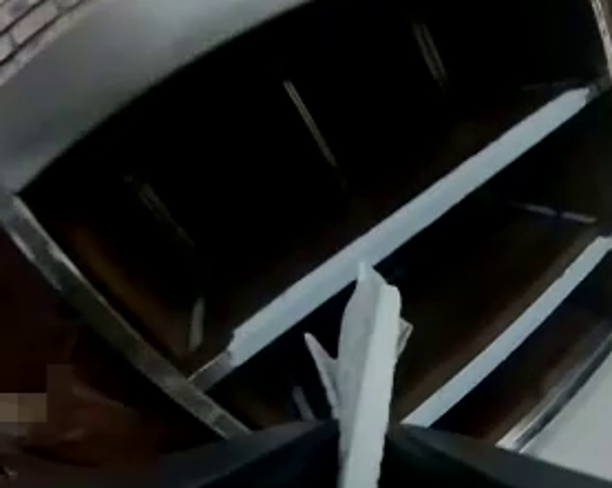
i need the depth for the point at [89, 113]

Close to 23.6 centimetres.

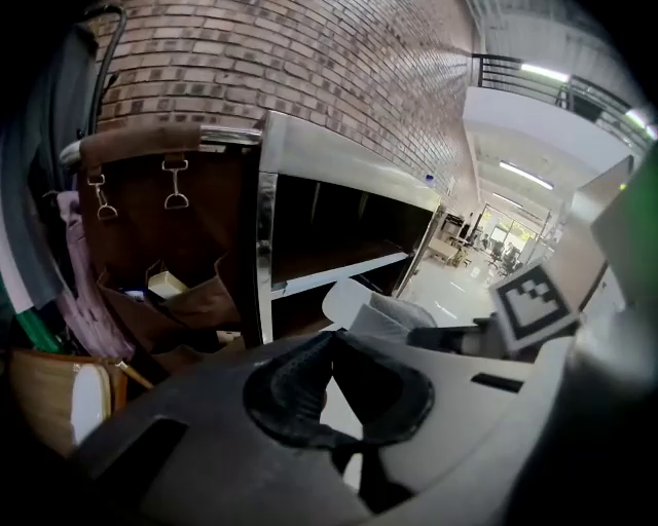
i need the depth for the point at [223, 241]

Close to 21.2 centimetres.

